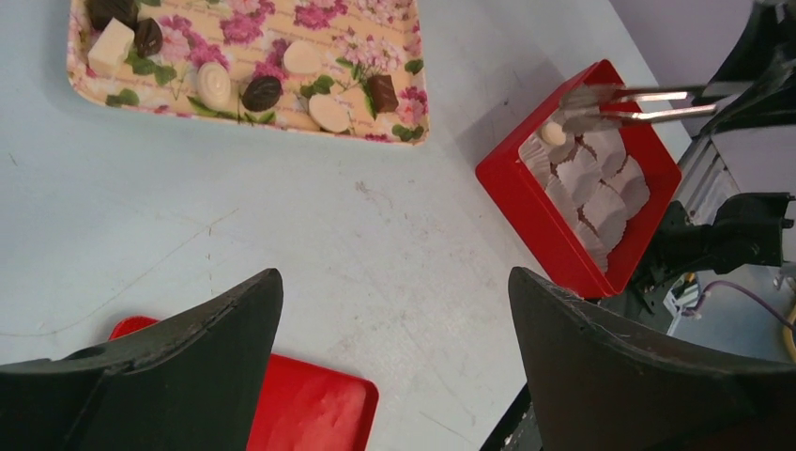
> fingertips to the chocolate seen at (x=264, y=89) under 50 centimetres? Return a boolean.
True
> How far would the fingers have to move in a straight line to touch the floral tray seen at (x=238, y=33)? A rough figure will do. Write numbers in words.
Thirty-one centimetres.
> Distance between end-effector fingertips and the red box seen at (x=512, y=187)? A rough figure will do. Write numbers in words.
Thirty-one centimetres.
